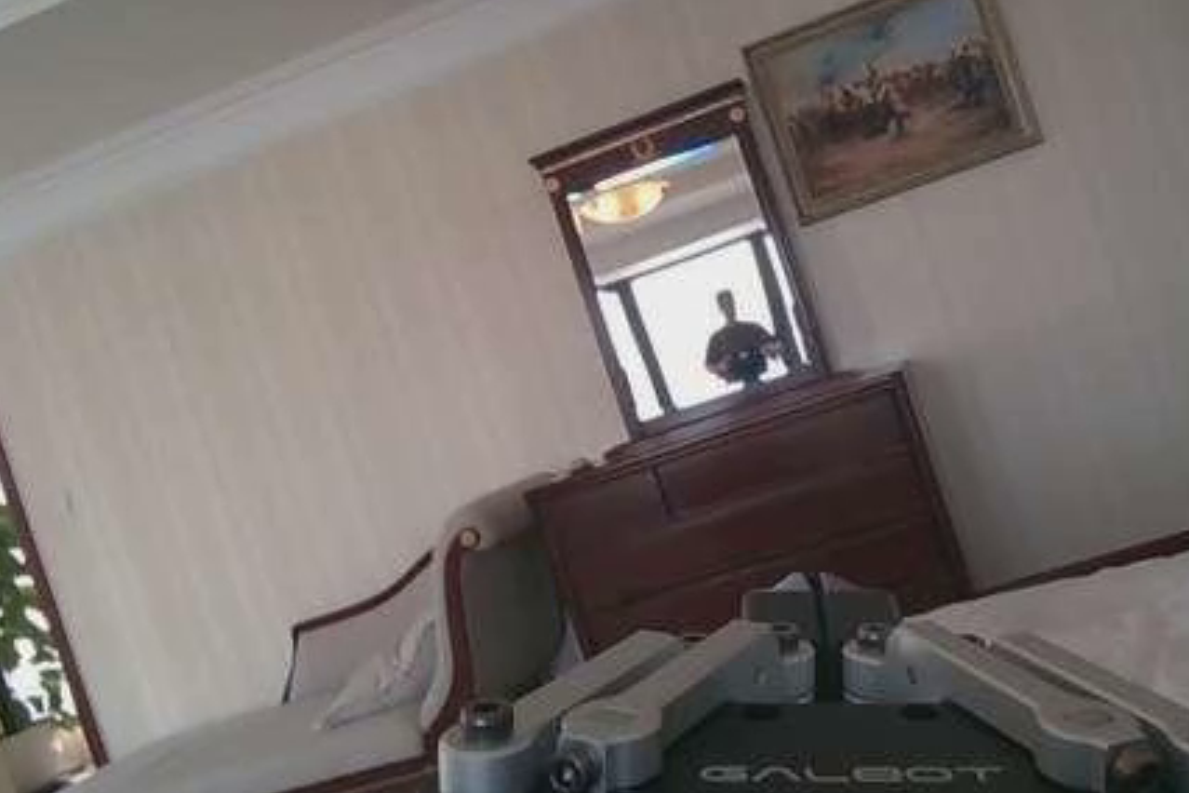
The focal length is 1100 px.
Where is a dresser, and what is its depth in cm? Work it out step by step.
Location: (813, 476)
Edges: (563, 591), (933, 474)
Apparent size = √((933 - 563)² + (591 - 474)²) = 388 px
True size ≈ 113.1 cm
Distance from the camera = focal length × true size / apparent size = 1100 × 113.1 / 388 = 320.6 cm
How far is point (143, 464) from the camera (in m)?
3.935
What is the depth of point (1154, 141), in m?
3.335
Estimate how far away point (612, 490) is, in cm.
318.1
